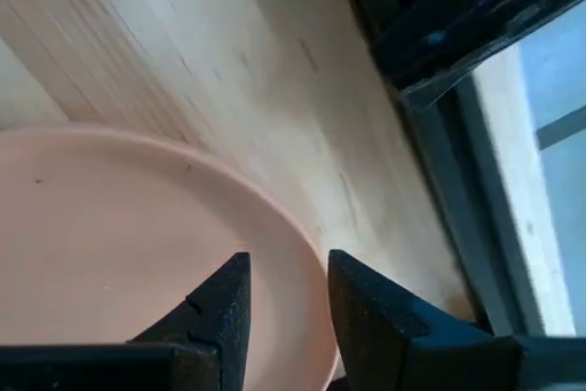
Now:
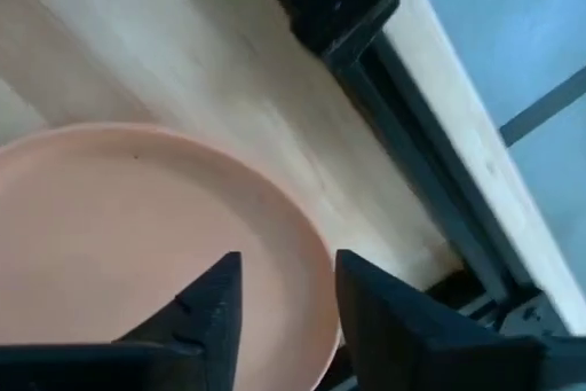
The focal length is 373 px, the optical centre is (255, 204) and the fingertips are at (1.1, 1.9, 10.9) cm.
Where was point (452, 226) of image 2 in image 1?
[477, 276]
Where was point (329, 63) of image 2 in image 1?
[405, 100]
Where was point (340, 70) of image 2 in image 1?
[414, 108]
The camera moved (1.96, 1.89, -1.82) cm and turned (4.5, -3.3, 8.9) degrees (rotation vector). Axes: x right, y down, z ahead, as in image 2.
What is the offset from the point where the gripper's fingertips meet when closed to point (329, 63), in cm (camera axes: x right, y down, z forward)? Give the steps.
Match in image 1: (405, 100)
Lens distortion: small
Without the rotation = (405, 100) rotated by (-4.5, 3.3, -8.9) degrees = (411, 105)
Disparity in x = 411 − 329 = 82 px
Pixels from centre = 411 − 255 = 156 px
Depth = (focal length × move right − pixels from centre × move ahead) ÷ disparity = (373 × 1.96 − 156 × (-1.82)) ÷ 82 = (731.08 − (-283.92)) ÷ 82 = 1015 ÷ 82 = 12.4 cm
Right of the camera = (x − centre x) × depth ÷ focal length = (329 − 255) × 12.4 ÷ 373 = 2.5 cm
Down from the camera = (y − centre y) × depth ÷ focal length = (63 − 204) × 12.4 ÷ 373 = -4.7 cm
From the fingertips = (right, down, depth) − fingertips = (2.5, -4.7, 12.4) − (1.1, 1.9, 10.9) = (1.4, -6.6, 1.5) cm
Between the fingers? no
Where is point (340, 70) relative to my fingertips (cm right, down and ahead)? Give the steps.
Match in image 1: (414, 108)
Lens distortion: small
Without the rotation = (414, 108) rotated by (-4.5, 3.3, -8.9) degrees = (422, 112)
Disparity in x = 422 − 340 = 82 px
Pixels from centre = 422 − 255 = 167 px
Depth = (focal length × move right − pixels from centre × move ahead) ÷ disparity = (373 × 1.96 − 167 × (-1.82)) ÷ 82 = (731.08 − (-303.94)) ÷ 82 = 1035.02 ÷ 82 = 12.6 cm
Right of the camera = (x − centre x) × depth ÷ focal length = (340 − 255) × 12.6 ÷ 373 = 2.9 cm
Down from the camera = (y − centre y) × depth ÷ focal length = (70 − 204) × 12.6 ÷ 373 = -4.5 cm
From the fingertips = (right, down, depth) − fingertips = (2.9, -4.5, 12.6) − (1.1, 1.9, 10.9) = (1.8, -6.4, 1.7) cm
Between the fingers? no
